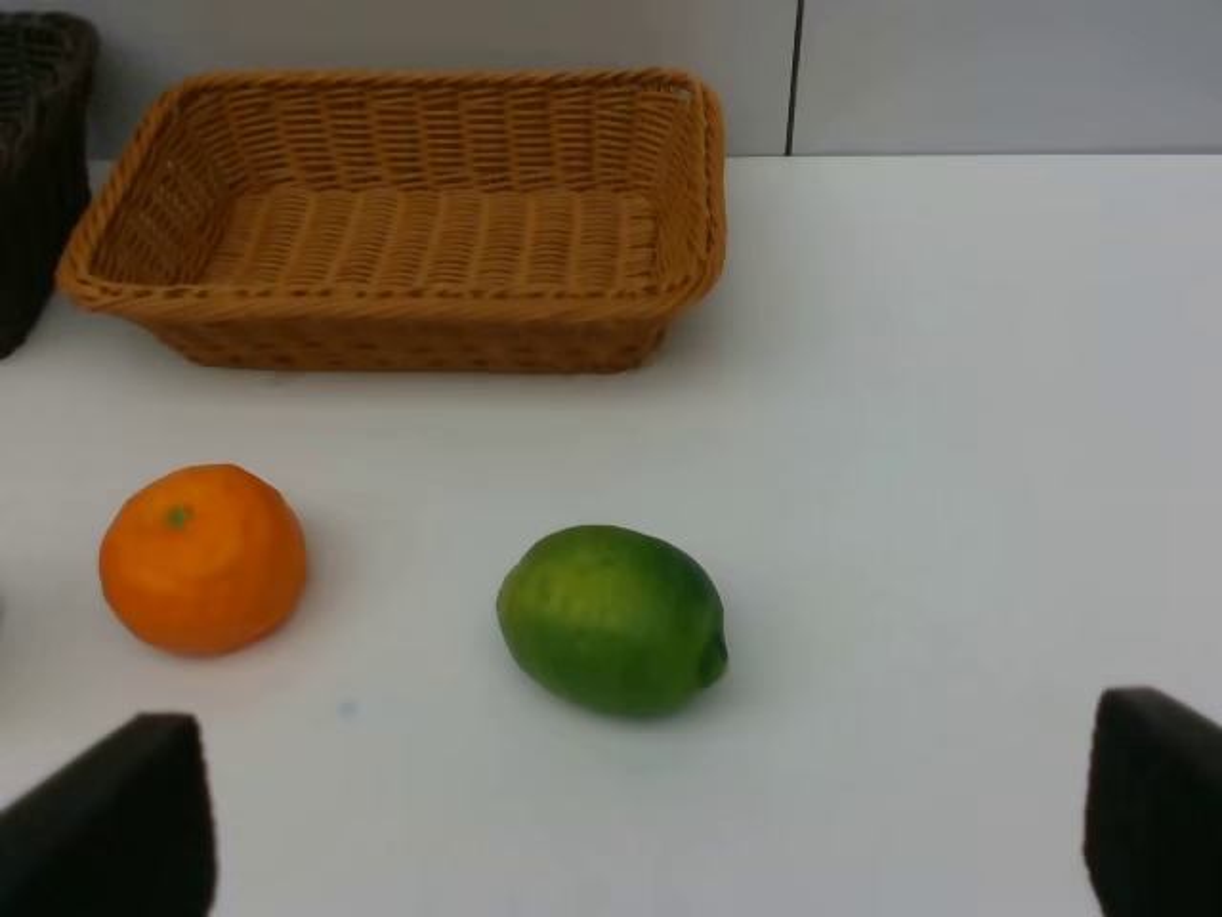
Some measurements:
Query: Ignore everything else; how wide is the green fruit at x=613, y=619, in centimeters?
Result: Around 8.4 cm
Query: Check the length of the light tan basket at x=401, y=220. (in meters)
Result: Around 0.296 m
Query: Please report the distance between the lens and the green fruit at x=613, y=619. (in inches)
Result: Around 15.2 in
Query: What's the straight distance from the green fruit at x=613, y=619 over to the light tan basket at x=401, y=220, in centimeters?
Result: Around 33.1 cm
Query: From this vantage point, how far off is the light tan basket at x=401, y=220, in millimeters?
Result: Around 633 mm
